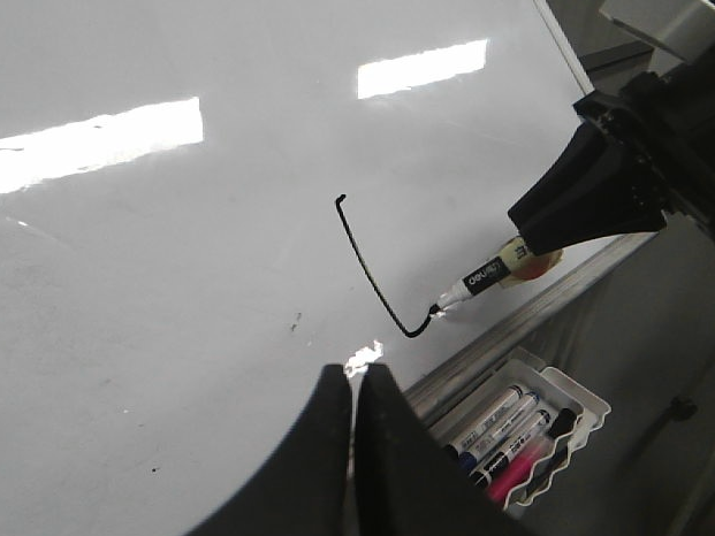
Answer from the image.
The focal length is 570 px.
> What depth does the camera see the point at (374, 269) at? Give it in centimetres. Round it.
35 centimetres.
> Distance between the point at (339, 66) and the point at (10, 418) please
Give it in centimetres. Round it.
28 centimetres.
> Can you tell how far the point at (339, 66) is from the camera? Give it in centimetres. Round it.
39 centimetres.
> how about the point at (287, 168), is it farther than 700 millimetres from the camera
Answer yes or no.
No.
